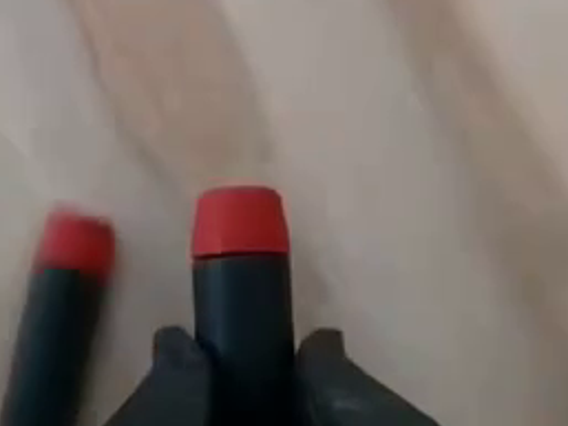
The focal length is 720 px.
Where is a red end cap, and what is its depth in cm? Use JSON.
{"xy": [242, 221], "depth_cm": 10.2}
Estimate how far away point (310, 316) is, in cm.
13.5
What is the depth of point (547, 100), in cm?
13.7
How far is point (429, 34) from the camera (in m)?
0.139
